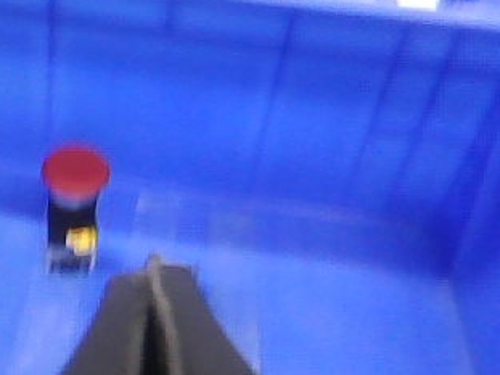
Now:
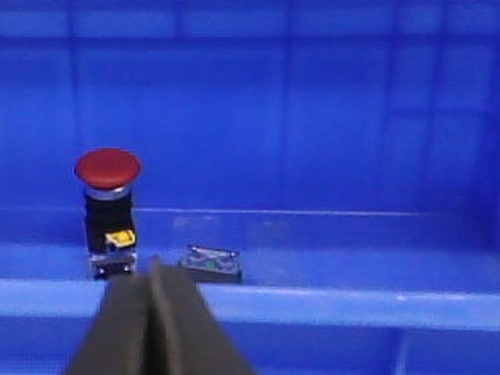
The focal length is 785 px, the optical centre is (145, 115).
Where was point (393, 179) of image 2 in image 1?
[363, 189]
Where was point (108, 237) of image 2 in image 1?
[69, 236]
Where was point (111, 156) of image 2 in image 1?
[81, 157]
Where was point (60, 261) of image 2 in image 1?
[18, 239]
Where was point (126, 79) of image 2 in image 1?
[106, 62]
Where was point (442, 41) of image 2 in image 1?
[444, 73]
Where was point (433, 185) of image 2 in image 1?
[402, 200]
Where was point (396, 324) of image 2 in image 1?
out of view
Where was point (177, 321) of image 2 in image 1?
on the gripper
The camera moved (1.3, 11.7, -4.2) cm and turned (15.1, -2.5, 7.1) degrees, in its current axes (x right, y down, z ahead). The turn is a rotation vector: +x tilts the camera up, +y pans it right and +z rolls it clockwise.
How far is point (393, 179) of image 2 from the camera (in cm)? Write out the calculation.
In image 1: (363, 189)
Lens distortion: small
Corrected for the turn = (363, 189) rotated by (-15.1, 2.5, -7.1) degrees = (436, 378)
Parallax in y = 378 - 179 = 199 px
Pixels from centre = 378 - 115 = 263 px
Depth = (focal length * move down - pixels from centre * move ahead) / parallax = (785 * 11.7 - 263 * (-4.2)) / 199 = (9184.5 - (-1104.6)) / 199 = 10289.1 / 199 = 51.7 cm
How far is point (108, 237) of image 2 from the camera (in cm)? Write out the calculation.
In image 1: (69, 236)
Lens distortion: small
Corrected for the turn = (69, 236) rotated by (-15.1, 2.5, -7.1) degrees = (129, 468)
Parallax in y = 468 - 237 = 231 px
Pixels from centre = 468 - 115 = 353 px
Depth = (focal length * move down - pixels from centre * move ahead) / parallax = (785 * 11.7 - 353 * (-4.2)) / 231 = (9184.5 - (-1482.6)) / 231 = 10667.1 / 231 = 46.2 cm
